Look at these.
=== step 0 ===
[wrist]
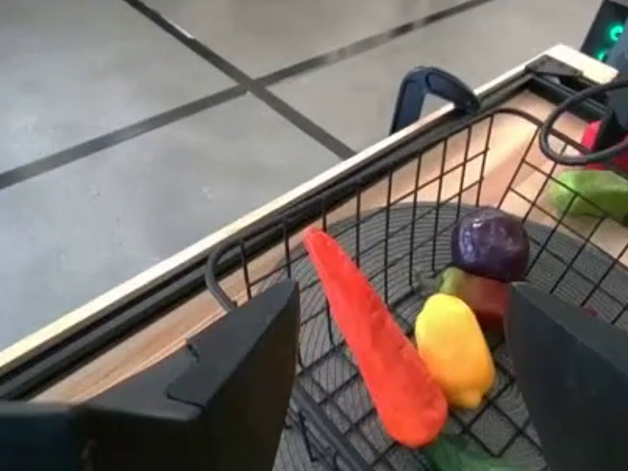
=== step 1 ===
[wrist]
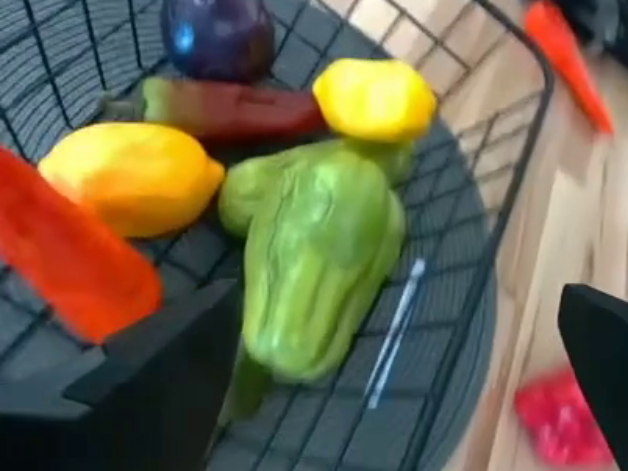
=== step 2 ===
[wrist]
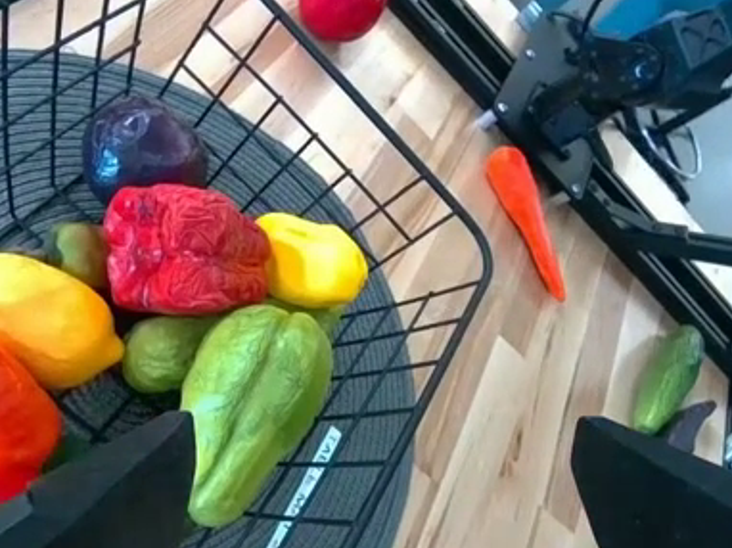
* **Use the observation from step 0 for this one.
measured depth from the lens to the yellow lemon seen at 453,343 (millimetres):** 329
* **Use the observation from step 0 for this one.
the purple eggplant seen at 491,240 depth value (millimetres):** 393
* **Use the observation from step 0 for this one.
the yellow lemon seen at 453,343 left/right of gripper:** right
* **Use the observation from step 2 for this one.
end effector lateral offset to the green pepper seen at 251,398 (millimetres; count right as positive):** -48
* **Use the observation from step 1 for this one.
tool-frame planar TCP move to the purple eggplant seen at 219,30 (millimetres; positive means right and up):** (-91, 58)
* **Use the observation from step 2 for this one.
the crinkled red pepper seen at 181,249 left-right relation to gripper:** left
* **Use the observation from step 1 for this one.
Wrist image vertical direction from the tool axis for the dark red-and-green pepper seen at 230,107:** up
